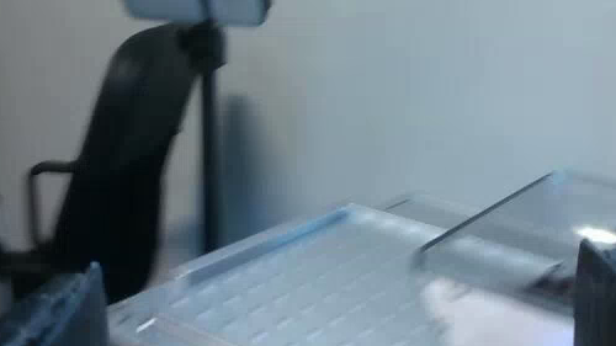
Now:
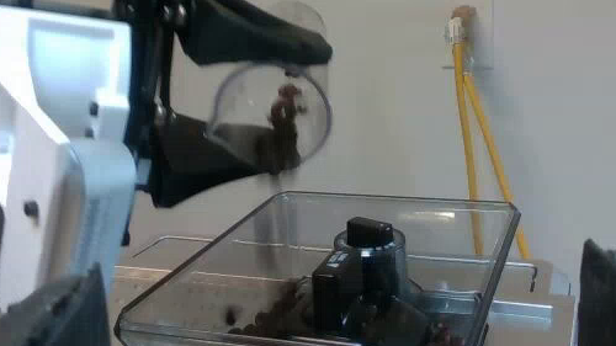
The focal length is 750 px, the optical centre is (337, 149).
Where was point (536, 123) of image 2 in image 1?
out of view
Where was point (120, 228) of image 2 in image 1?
moved
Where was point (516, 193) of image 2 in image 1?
out of view
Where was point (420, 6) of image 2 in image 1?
out of view
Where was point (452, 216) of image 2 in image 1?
out of view
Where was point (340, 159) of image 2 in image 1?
[564, 159]
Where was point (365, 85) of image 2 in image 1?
[606, 86]
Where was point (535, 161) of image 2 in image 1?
out of view
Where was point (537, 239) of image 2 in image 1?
out of view
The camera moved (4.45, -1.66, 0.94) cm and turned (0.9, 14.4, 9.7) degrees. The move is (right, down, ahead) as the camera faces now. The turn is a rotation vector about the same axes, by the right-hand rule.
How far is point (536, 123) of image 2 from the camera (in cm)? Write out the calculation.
Same point in image 1: out of view, so can't triangulate
Depth ≈ 109.7 cm
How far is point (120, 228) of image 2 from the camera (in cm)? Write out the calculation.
Same point in image 1: it moved, so can't triangulate
Depth ≈ 25.9 cm
